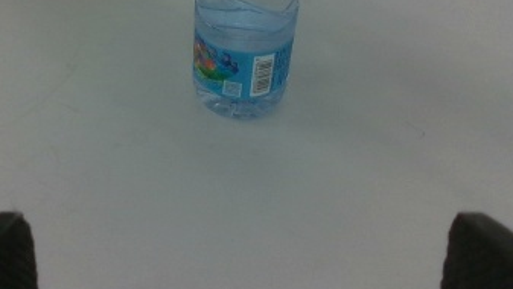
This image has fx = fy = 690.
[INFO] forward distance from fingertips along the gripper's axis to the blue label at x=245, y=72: 29 centimeters
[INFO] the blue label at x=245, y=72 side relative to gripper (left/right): Right
